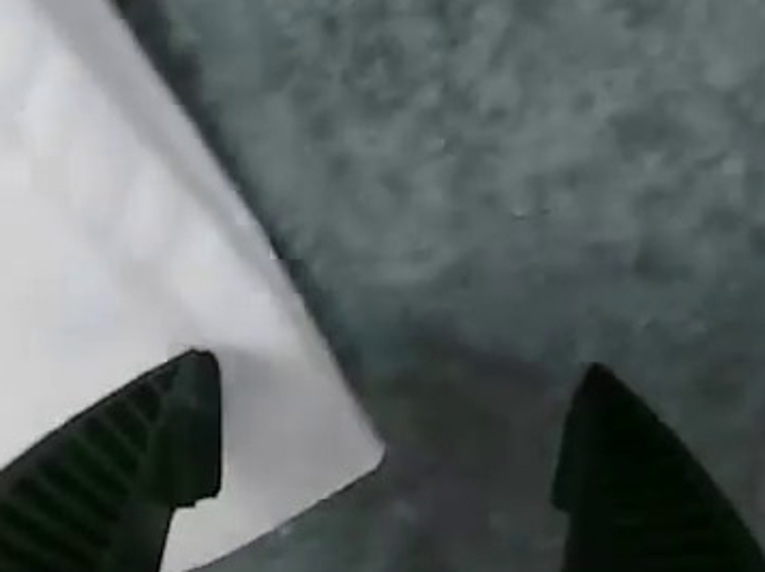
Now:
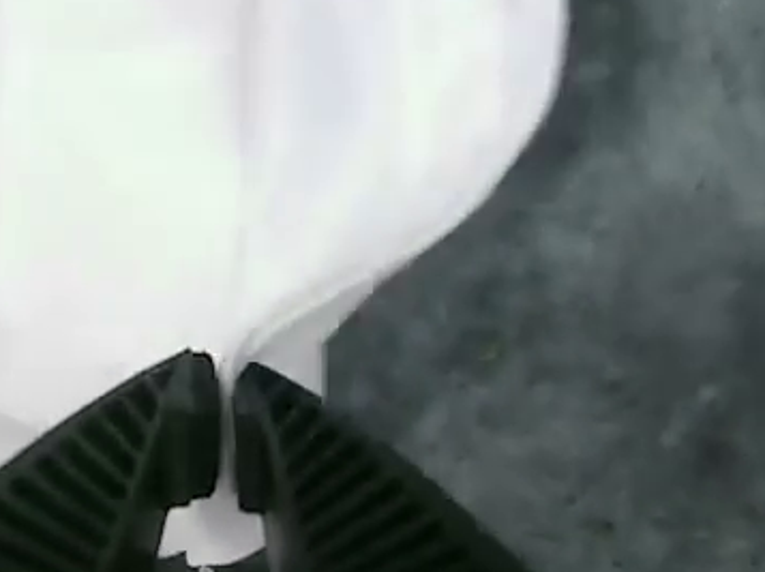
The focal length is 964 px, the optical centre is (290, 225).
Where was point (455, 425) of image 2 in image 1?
out of view
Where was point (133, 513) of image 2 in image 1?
on the gripper
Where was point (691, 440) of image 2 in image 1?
out of view
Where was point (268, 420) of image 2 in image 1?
on the gripper
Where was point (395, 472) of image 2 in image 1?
on the gripper
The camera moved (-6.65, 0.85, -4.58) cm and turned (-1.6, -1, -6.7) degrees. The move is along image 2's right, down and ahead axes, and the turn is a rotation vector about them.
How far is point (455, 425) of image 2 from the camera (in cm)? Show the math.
Match in image 1: out of view, so can't triangulate
Depth ≈ 19.7 cm
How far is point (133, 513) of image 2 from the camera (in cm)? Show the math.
Match in image 1: it moves with the camera, so can't triangulate
Depth ≈ 10.1 cm
